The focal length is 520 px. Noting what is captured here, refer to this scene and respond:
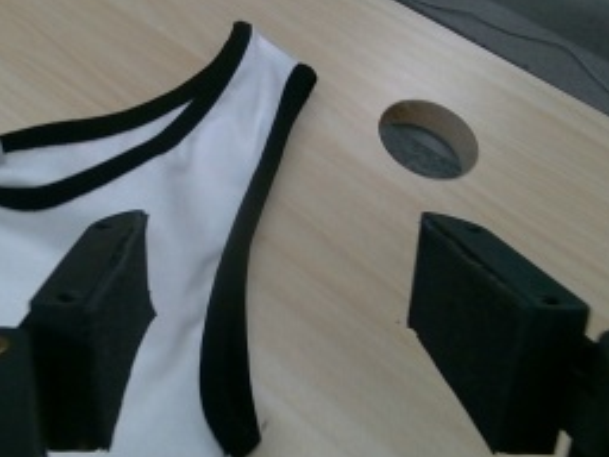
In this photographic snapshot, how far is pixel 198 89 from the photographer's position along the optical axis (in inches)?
9.52

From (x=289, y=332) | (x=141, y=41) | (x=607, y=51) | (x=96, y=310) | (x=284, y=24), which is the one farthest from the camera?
(x=607, y=51)

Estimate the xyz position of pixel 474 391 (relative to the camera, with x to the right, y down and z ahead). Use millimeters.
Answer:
(27, 26, 88)

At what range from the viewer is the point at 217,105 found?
0.241 m

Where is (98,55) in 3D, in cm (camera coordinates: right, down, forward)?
(-10.1, -8.5, 24.1)

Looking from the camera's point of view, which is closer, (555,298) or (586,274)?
(555,298)

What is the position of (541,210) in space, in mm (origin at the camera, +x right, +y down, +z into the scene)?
(107, -8, 253)

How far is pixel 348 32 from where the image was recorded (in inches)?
11.38

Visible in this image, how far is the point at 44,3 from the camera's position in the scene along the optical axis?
0.251 metres

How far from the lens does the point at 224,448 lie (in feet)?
0.544

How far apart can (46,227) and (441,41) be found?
0.768ft

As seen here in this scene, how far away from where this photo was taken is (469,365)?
8.9cm

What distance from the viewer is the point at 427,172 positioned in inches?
10.50

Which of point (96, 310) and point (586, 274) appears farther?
point (586, 274)

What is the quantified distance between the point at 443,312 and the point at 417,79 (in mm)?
209

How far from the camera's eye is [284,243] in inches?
8.38

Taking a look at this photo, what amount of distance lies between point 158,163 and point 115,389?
0.511 feet

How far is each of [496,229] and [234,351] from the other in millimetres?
131

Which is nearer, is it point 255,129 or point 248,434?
point 248,434

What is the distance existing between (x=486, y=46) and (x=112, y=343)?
1.564 m

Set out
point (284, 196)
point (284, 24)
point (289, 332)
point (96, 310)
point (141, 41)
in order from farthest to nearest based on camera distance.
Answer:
point (284, 24)
point (141, 41)
point (284, 196)
point (289, 332)
point (96, 310)

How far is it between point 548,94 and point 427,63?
0.067 meters

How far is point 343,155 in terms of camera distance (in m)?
0.243
